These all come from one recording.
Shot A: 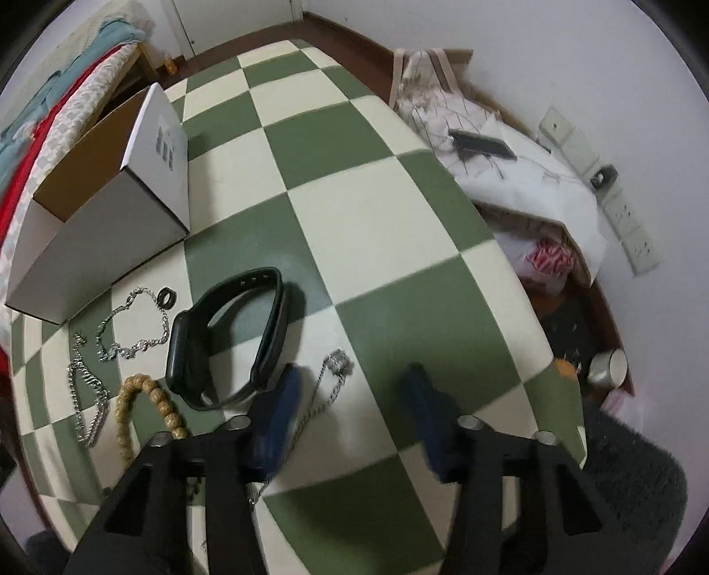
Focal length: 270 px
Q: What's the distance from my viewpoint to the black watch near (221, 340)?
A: 130 mm
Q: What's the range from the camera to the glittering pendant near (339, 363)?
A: 125 mm
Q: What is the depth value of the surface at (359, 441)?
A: 116 mm
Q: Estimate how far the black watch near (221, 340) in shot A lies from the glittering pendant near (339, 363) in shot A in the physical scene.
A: 62 mm
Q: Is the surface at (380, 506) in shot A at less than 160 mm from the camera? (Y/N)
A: Y
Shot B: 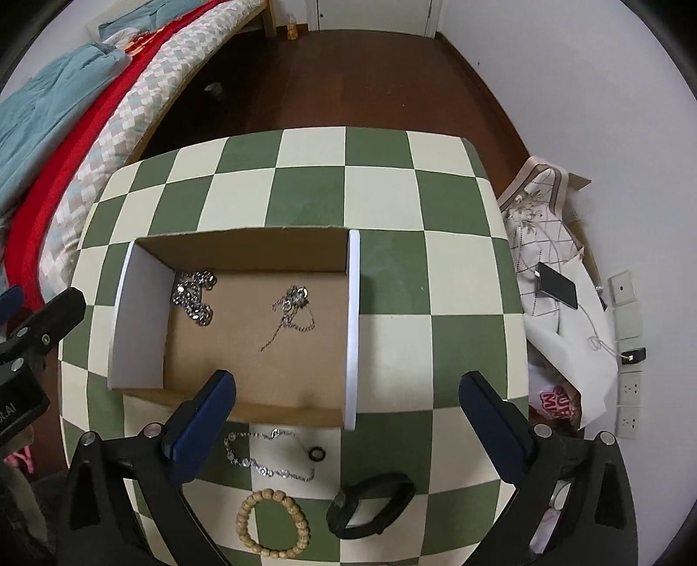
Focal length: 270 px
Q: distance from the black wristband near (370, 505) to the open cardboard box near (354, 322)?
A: 162 mm
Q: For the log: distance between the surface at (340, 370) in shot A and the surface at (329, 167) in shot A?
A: 121 mm
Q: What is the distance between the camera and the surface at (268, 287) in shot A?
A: 137 mm
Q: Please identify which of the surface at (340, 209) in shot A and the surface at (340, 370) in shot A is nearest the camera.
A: The surface at (340, 370) in shot A
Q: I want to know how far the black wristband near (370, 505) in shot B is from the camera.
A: 171 mm
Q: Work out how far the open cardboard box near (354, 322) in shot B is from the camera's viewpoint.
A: 143 mm
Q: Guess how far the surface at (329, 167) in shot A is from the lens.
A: 158 mm
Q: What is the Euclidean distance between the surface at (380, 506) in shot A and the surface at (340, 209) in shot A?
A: 159 mm
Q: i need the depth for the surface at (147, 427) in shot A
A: 116 mm
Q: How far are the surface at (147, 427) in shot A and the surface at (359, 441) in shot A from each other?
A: 126 mm
